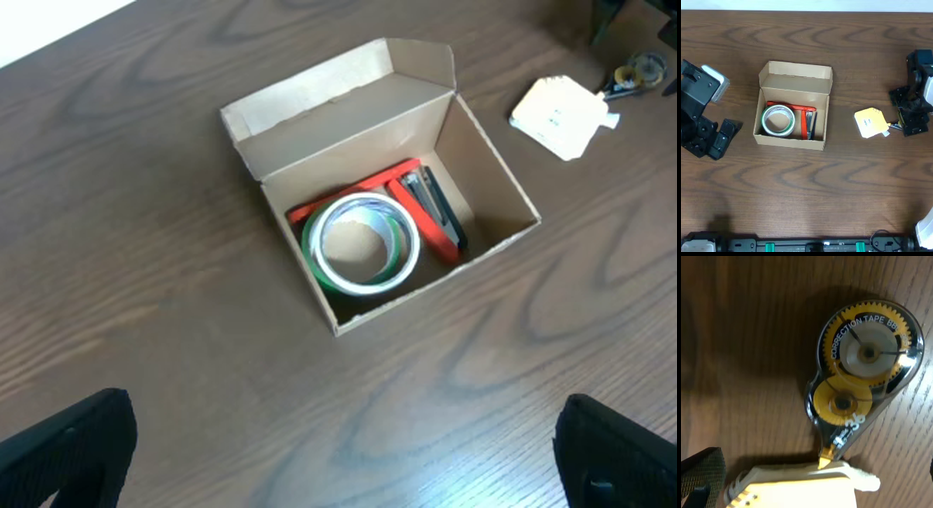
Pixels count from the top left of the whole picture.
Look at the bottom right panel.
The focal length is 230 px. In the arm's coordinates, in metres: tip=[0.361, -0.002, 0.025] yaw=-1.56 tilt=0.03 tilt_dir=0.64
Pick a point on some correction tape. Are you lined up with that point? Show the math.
Correction tape: at (861, 368)
Where the gripper would land: (827, 428)
Error right in the image ≈ 0.015 m
Error up in the image ≈ 0.034 m
Image right, in the arm's axes = (cos(yaw), sin(yaw)) = (cos(-1.56), sin(-1.56)) = (0.011, -1.000)
Image up, in the arm's axes = (-sin(yaw), cos(yaw)) = (1.000, 0.011)
Move = error right * image right + error up * image up = 0.015 * (0.011, -1.000) + 0.034 * (1.000, 0.011) = (0.034, -0.015) m
Goal = tip + move = (0.361, -0.002) + (0.034, -0.015) = (0.395, -0.017) m
Length of the move = sqrt(0.034^2 + (-0.015)^2) = 0.037 m
Lined up (within 0.02 m)? 0.037 >= 0.02, so no
